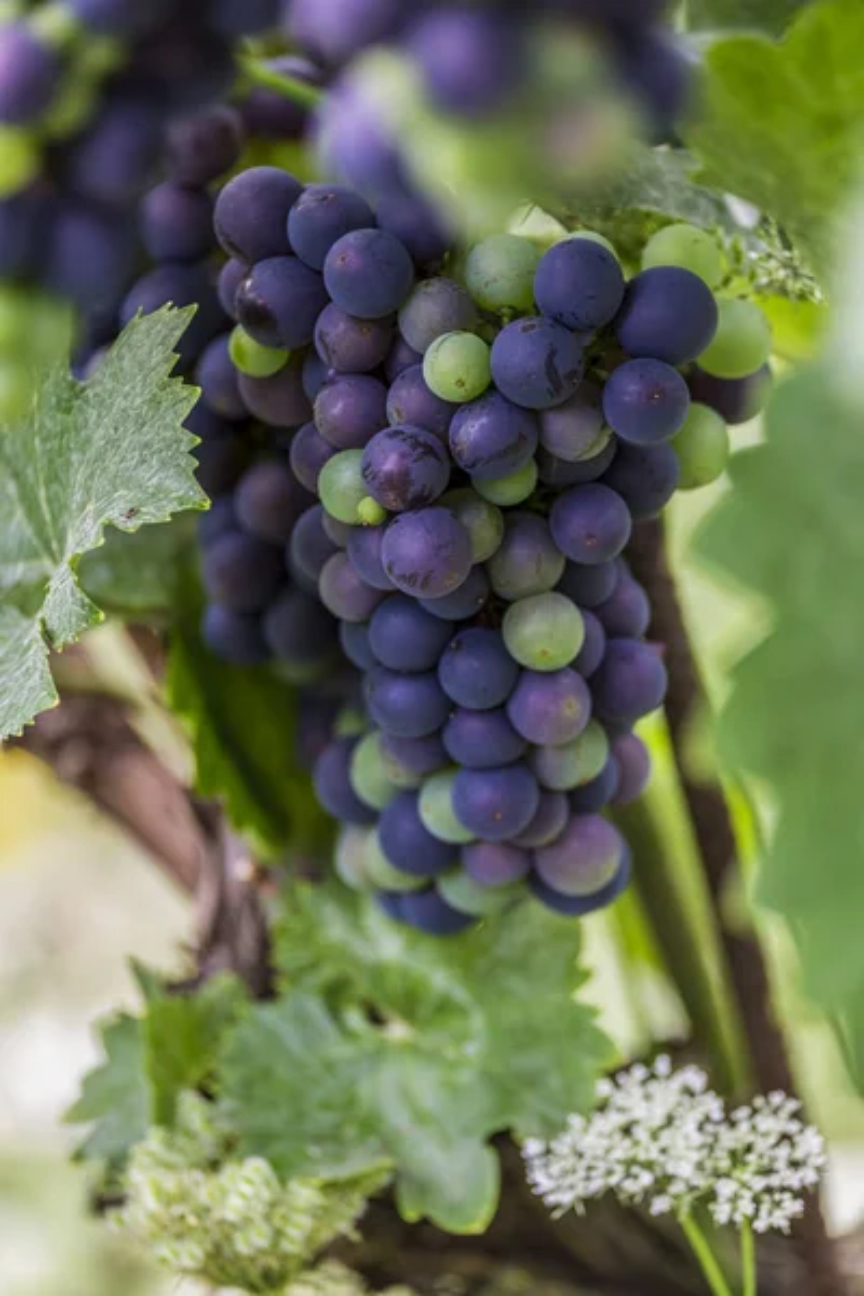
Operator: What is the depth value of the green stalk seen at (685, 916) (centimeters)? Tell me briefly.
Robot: Close to 50.0cm.
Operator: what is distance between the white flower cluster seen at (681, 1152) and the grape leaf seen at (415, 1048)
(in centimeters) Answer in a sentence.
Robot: I'd say 7.6cm.
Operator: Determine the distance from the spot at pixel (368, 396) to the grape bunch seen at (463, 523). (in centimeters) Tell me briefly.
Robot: 2.6cm or so.
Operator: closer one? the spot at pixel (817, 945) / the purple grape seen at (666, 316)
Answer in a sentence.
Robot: That's the spot at pixel (817, 945).
